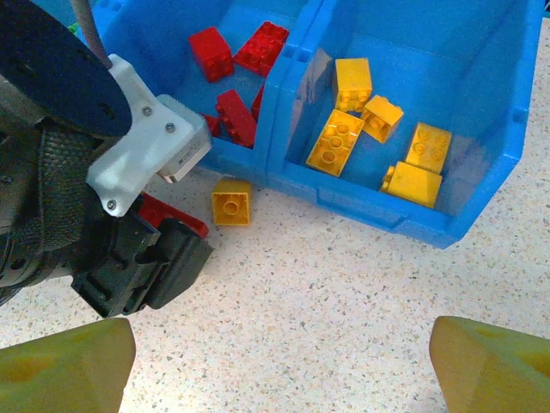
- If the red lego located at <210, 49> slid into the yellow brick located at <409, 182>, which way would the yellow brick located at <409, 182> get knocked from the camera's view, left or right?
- Right.
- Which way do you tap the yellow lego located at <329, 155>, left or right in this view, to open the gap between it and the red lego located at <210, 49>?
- Right.
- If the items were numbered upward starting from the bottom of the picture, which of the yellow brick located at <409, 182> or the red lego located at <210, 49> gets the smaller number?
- The yellow brick.
